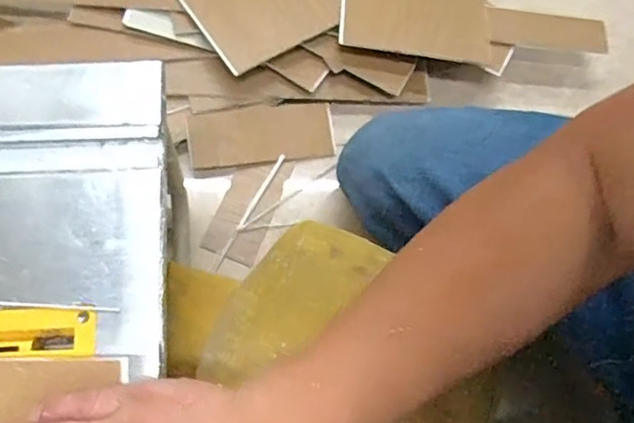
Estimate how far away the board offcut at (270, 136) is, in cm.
72.5
